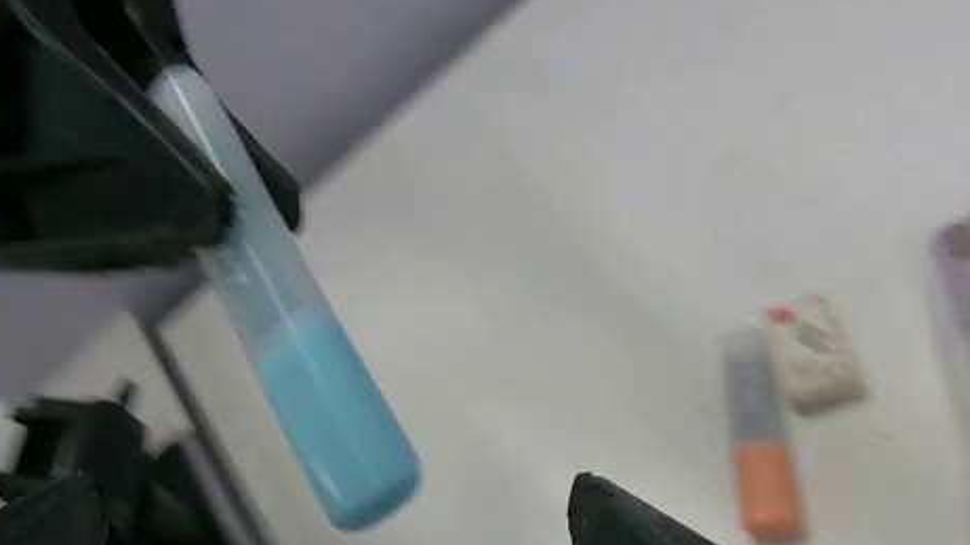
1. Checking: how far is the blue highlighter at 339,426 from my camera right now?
The blue highlighter at 339,426 sits about 168 millimeters away.
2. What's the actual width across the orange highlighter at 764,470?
25 millimeters, roughly.
